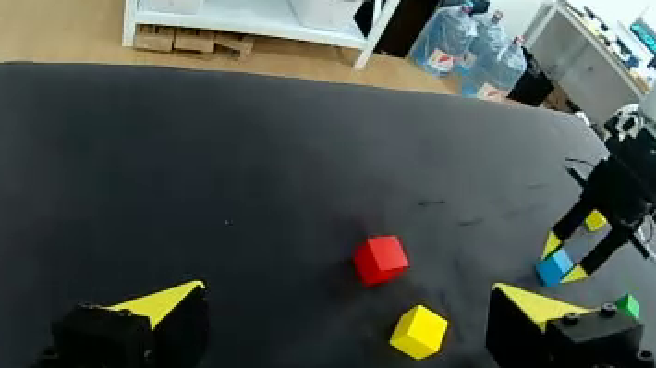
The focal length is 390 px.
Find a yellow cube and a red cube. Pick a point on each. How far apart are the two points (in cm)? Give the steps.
Yellow cube: at (422, 328), depth ~ 26.9 cm
Red cube: at (379, 259), depth ~ 29.8 cm
Gap in the image plane ~ 5.7 cm
Depth gap = 29.8 - 26.9 = 2.9 cm
Straight-line distance = sqrt(gap in the image plane**2 + depth gap**2) = sqrt(5.7**2 + 2.9**2) = 6.4 cm
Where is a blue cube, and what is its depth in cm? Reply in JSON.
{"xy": [553, 269], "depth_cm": 38.4}
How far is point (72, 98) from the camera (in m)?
0.295
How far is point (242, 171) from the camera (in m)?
0.335
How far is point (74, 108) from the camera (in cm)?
29.1
